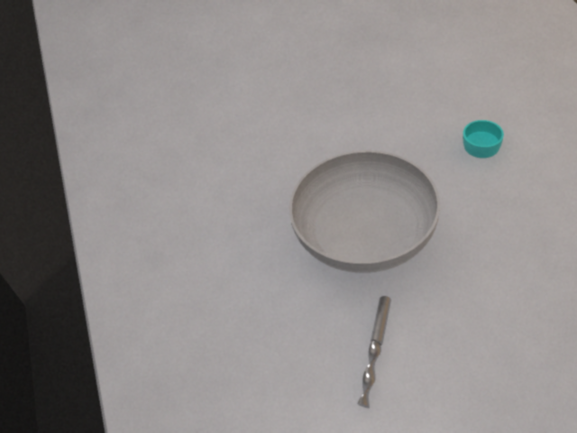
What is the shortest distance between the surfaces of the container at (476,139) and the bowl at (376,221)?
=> 2.6 inches
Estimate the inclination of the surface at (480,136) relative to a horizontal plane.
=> 1 degree
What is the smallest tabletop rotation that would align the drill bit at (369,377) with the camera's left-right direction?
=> 75 degrees
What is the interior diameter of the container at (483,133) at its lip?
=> 1.2 inches
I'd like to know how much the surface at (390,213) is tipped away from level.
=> 0 degrees
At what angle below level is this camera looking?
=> 49 degrees
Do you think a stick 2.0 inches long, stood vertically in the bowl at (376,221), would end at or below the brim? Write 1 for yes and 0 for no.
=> 0
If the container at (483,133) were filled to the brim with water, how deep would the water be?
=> 0.4 inches
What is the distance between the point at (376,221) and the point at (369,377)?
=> 5.1 inches
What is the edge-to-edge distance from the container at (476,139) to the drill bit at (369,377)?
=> 6.3 inches
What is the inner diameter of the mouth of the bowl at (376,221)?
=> 4.2 inches
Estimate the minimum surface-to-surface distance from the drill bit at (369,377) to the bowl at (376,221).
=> 0.7 inches
